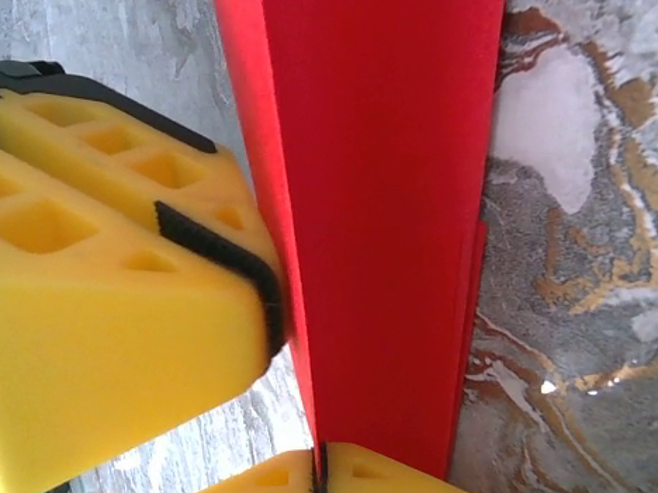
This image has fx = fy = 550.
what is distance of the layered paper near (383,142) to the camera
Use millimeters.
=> Roughly 73 mm from the viewpoint.
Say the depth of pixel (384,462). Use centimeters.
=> About 8.2 cm from the camera.
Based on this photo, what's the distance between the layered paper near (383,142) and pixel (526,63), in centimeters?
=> Roughly 2.4 cm in a straight line.
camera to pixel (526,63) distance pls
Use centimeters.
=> About 7.7 cm.
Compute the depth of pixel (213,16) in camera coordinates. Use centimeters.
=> Around 15.6 cm.
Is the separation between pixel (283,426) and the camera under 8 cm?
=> no
